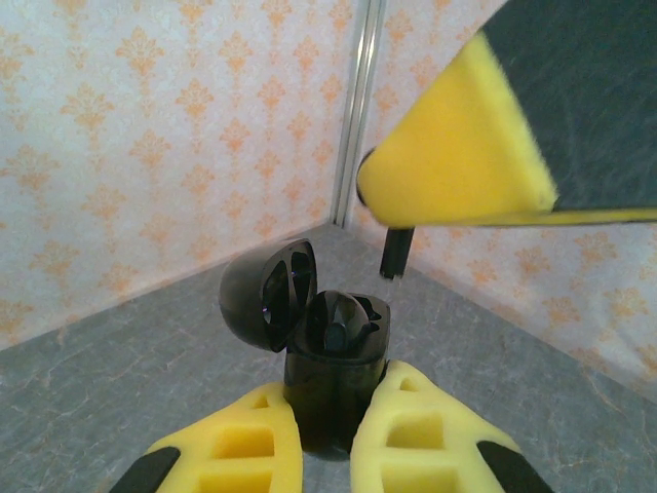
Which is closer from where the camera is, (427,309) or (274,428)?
(274,428)

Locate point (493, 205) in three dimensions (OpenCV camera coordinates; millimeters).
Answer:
(31, -8, 75)

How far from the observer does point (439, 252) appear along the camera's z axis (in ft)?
2.630

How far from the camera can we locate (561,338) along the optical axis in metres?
0.687

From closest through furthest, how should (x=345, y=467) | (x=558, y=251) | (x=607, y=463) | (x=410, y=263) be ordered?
(x=345, y=467) < (x=607, y=463) < (x=558, y=251) < (x=410, y=263)

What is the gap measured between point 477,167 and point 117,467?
0.471 metres

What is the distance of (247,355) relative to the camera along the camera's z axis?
21.70 inches

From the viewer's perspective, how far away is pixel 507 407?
53.1 cm

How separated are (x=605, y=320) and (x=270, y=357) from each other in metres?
0.525

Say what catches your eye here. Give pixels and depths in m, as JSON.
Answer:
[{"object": "black charging case", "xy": [331, 358], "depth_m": 0.074}]

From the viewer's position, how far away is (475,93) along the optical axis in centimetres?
7.3

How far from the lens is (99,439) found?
42.7cm

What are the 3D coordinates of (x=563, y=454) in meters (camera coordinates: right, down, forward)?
(0.287, 0.248, 0.479)

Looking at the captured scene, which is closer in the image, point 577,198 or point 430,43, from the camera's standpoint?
point 577,198

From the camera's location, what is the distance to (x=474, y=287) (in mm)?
771

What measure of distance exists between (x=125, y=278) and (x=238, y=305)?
608mm

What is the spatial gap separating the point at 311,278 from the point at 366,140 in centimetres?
77.3

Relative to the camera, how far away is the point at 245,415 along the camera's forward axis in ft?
0.240
